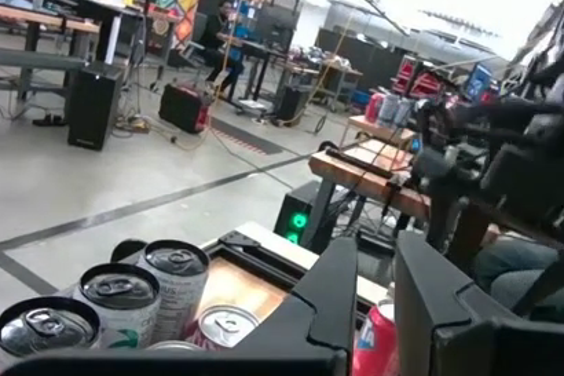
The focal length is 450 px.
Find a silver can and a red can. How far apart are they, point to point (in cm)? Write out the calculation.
Silver can: pixel (118, 288), depth ~ 30.8 cm
Red can: pixel (376, 356), depth ~ 55.7 cm
Offset in the image plane ~ 25.6 cm
Depth offset = 55.7 - 30.8 = 24.9 cm
Total distance = sqrt(offset in the image plane**2 + depth offset**2) = sqrt(25.6**2 + 24.9**2) = 35.7 cm
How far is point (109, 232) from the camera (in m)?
2.465
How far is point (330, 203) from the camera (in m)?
2.013
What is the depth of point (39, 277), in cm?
192.3
